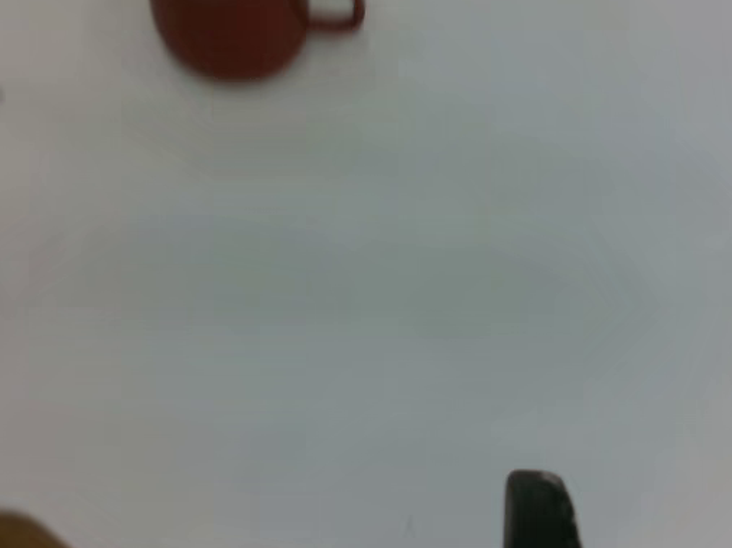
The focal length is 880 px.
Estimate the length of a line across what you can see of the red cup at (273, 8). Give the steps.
Physical span ≈ 13.0 cm
Edge pixels: (152, 8), (364, 8)
Apparent span = 364 - 152 = 212 px
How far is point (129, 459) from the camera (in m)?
0.441
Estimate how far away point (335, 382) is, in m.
0.461
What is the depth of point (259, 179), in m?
0.508
